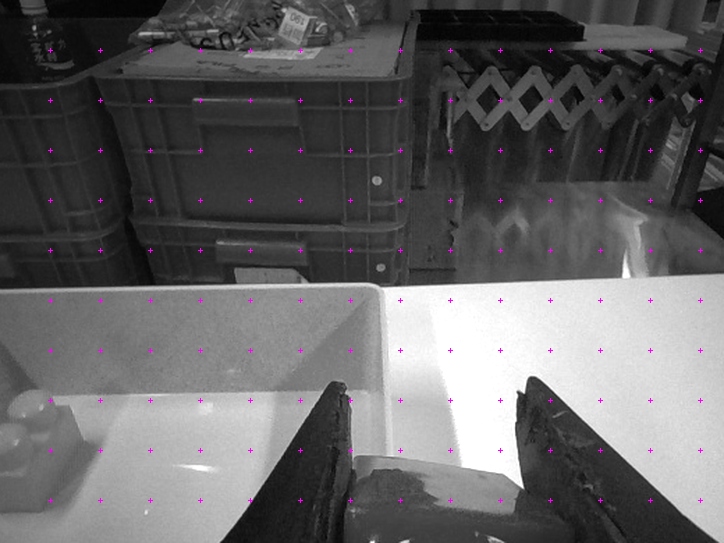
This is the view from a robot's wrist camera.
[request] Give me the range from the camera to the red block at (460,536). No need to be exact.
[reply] about 7 centimeters
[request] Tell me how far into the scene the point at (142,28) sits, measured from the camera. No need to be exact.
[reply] about 75 centimeters
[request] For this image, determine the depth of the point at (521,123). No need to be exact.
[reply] about 149 centimeters
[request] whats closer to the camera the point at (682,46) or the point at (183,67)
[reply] the point at (183,67)
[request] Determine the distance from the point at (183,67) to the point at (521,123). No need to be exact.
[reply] about 109 centimeters
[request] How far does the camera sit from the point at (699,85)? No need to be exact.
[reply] about 146 centimeters
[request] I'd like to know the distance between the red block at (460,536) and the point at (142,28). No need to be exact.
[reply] about 82 centimeters
